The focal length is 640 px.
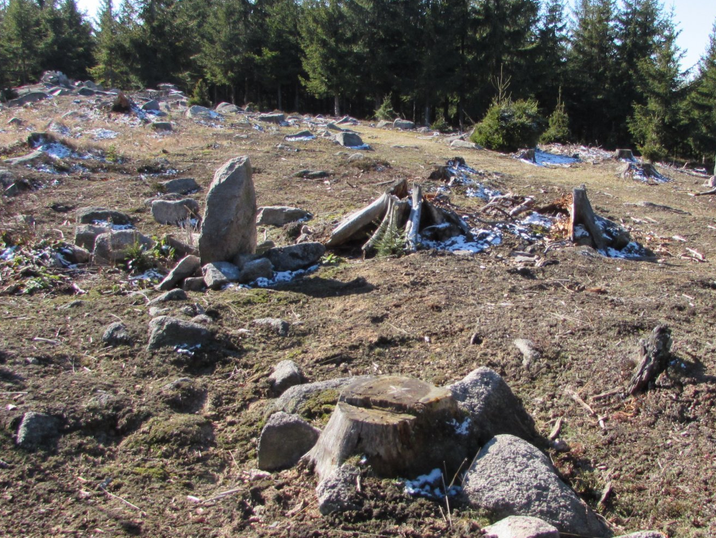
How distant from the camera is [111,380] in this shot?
4366 millimetres

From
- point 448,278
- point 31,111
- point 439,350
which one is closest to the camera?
point 439,350

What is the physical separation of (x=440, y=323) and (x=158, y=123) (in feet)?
46.7

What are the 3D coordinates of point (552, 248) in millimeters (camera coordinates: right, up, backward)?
(2421, 257, -7750)

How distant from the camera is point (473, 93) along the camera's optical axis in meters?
29.7

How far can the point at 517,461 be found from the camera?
3177 millimetres

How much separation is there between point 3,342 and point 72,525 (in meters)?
2.15

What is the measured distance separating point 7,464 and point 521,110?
1639 centimetres

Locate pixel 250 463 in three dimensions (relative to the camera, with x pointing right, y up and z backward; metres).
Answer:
(-0.57, -1.06, -3.67)

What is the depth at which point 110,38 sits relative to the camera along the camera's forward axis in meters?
33.4

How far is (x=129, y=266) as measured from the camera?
689 centimetres

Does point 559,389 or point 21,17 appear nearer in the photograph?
point 559,389

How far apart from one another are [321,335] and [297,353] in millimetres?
355

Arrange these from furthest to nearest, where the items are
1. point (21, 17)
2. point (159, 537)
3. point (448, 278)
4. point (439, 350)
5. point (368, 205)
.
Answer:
point (21, 17)
point (368, 205)
point (448, 278)
point (439, 350)
point (159, 537)

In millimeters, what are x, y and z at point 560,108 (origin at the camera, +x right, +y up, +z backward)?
(6800, 5369, -20685)

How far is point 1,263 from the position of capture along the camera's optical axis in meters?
6.72

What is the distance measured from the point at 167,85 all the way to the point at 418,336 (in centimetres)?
2955

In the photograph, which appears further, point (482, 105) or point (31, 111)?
point (482, 105)

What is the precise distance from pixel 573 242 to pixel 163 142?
10843 mm

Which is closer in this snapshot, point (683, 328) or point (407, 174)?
point (683, 328)

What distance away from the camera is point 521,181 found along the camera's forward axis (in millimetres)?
12081

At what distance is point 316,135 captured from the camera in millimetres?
17453

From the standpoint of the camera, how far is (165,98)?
83.5 ft
